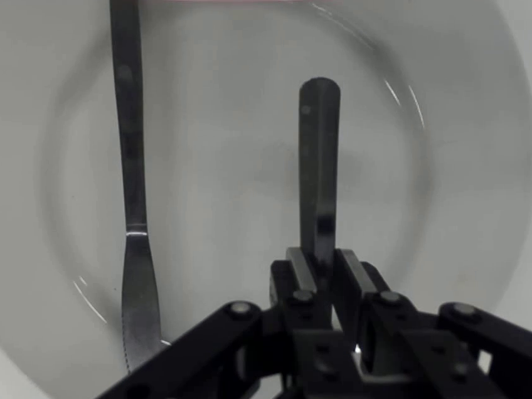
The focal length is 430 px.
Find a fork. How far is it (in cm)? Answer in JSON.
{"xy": [319, 157], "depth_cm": 16.0}
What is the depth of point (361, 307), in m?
0.132
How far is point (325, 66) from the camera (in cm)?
19.6
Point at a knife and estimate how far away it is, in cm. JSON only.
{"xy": [132, 150], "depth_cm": 18.7}
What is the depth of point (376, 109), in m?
0.199
